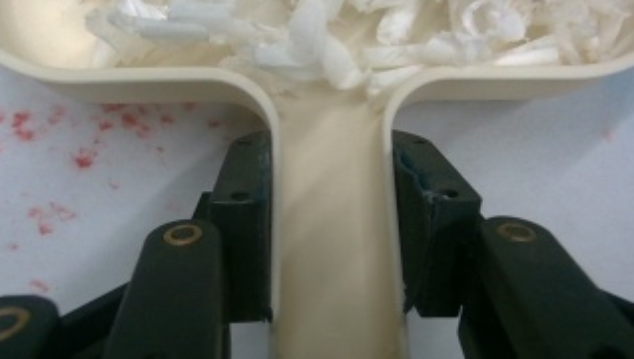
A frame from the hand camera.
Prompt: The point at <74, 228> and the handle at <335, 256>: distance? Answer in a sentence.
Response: Measured point to point, the point at <74, 228> and the handle at <335, 256> are 7.5 cm apart.

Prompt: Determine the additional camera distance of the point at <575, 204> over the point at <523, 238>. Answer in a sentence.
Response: The depth offset of the point at <575, 204> relative to the point at <523, 238> is 5.7 cm.

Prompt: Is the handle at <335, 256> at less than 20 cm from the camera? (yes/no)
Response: Yes.

